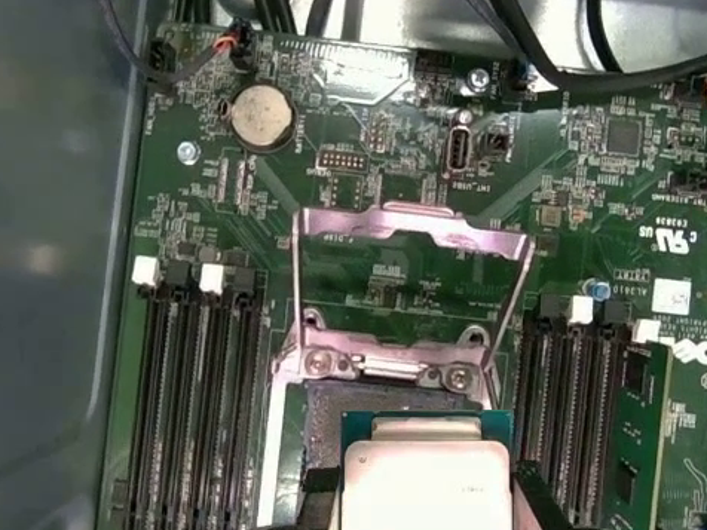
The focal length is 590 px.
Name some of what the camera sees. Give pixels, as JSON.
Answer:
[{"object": "cover", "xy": [410, 224]}]

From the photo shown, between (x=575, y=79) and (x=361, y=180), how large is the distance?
0.253ft

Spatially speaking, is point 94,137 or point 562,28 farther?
point 562,28

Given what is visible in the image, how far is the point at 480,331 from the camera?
0.646ft

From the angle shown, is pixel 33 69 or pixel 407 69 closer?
pixel 33 69

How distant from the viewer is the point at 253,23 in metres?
0.215

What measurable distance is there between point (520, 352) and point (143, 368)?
125 millimetres

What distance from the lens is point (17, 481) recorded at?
6.20 inches

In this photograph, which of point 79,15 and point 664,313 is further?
point 664,313

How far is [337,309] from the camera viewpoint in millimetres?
199

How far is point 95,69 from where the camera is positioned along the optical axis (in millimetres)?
172

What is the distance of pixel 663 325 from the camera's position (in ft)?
0.642

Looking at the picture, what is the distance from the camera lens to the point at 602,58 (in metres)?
0.201

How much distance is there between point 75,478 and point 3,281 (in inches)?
3.09

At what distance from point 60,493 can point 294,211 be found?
110 mm

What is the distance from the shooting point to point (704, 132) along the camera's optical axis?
195 mm

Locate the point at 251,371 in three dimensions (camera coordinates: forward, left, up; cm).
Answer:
(19.7, 3.3, -3.5)

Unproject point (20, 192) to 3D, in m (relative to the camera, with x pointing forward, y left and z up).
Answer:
(0.143, 0.079, 0.017)
